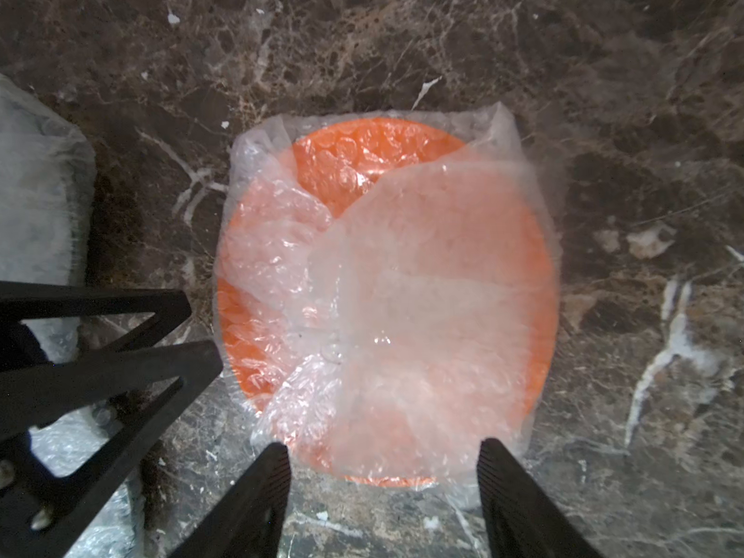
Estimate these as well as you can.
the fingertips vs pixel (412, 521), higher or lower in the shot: higher
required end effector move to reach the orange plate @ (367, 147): 0.7 cm to the left; 7.6 cm up; 7.1 cm forward
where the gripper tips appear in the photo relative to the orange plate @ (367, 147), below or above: below
